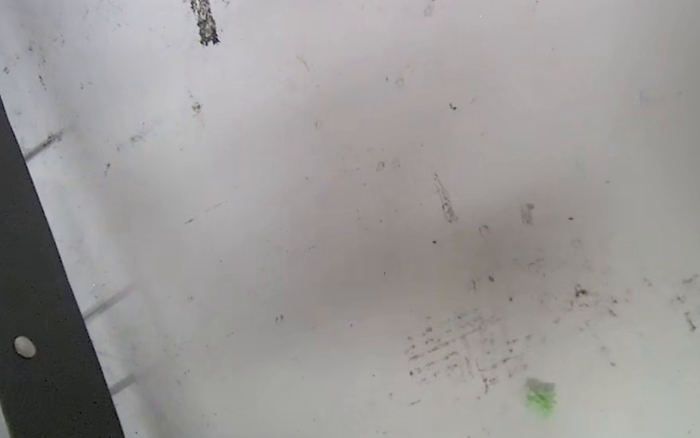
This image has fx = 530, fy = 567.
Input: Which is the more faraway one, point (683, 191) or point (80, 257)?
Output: Point (80, 257)
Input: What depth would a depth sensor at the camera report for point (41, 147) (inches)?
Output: 11.3 inches
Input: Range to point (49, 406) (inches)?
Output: 7.3 inches
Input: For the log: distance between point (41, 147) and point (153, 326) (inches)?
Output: 4.5 inches
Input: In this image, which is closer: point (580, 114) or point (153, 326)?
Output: Point (580, 114)
